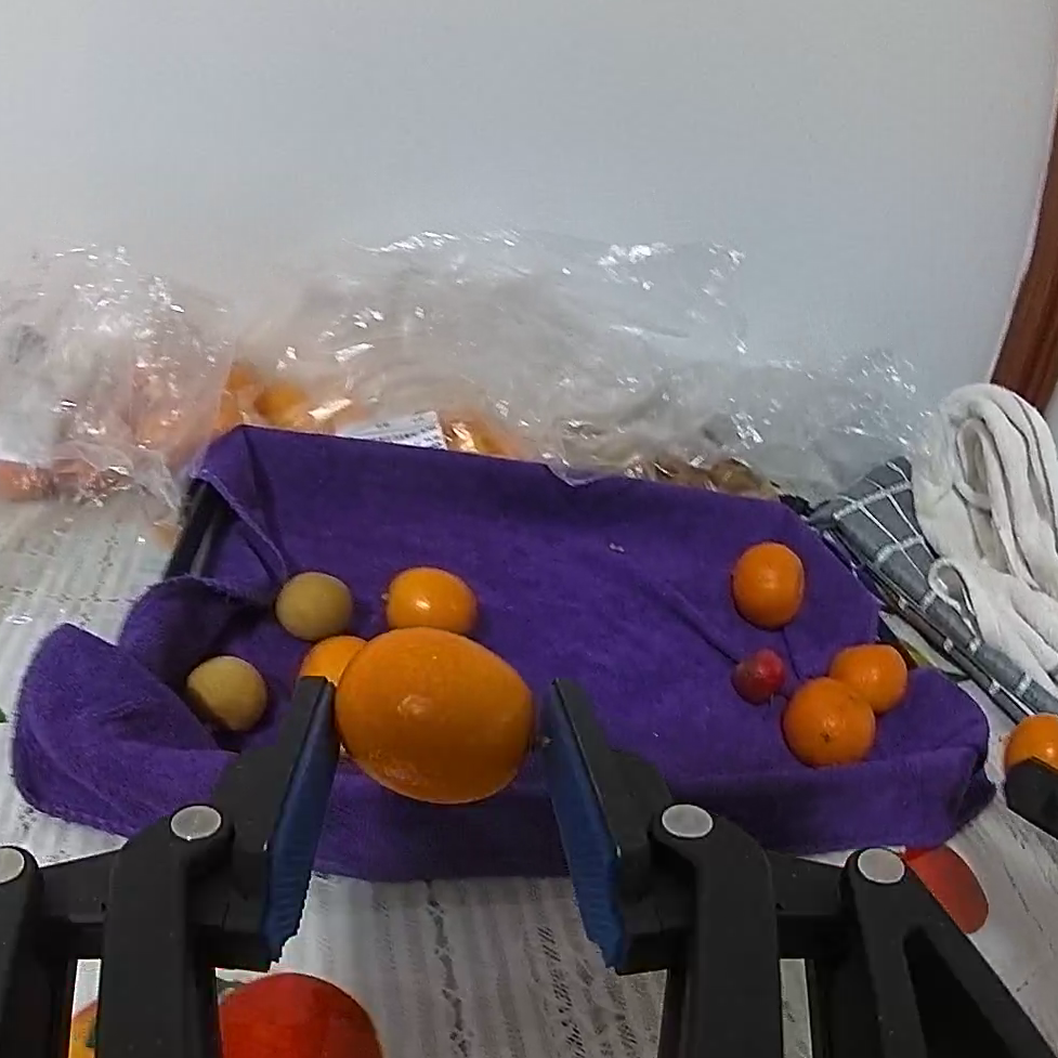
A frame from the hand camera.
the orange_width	1.4 inches
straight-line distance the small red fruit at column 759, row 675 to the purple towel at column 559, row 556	4.7 inches
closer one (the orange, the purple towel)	The orange
